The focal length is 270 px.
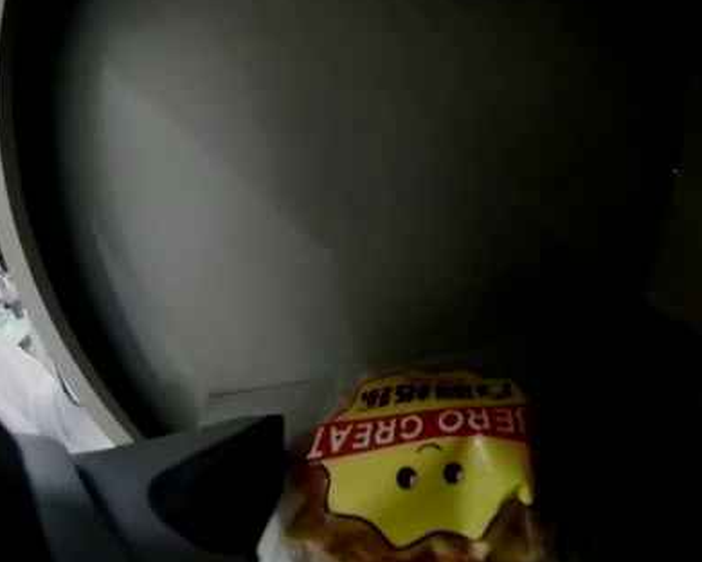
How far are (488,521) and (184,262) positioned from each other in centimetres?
14.9

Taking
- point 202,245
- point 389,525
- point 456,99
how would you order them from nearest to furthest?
point 389,525 → point 456,99 → point 202,245

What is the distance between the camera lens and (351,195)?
10.5 centimetres

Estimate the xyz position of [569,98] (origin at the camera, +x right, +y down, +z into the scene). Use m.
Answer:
(0.096, -0.091, 0.088)

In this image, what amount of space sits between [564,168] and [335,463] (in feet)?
0.542

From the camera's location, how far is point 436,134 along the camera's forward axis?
0.096 m

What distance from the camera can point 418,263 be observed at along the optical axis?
4.45 inches

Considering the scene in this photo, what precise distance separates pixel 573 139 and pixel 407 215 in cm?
9.2

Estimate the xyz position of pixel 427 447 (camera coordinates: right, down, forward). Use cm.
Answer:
(2.3, 5.7, 8.1)

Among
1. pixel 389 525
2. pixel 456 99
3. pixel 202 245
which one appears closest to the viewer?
pixel 389 525

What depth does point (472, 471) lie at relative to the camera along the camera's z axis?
0.071 metres

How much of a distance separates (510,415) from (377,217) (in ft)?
0.303

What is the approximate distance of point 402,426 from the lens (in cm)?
9.2

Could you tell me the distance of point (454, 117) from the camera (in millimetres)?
94

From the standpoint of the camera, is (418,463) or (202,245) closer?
(418,463)

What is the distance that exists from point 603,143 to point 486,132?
0.245 ft

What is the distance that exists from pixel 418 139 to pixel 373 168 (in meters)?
0.021

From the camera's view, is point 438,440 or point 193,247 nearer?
point 438,440

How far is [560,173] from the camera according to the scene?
0.326ft

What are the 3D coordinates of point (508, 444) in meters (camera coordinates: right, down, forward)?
(0.051, 0.057, 0.073)

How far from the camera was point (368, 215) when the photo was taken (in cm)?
10.7

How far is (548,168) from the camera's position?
9.9 centimetres
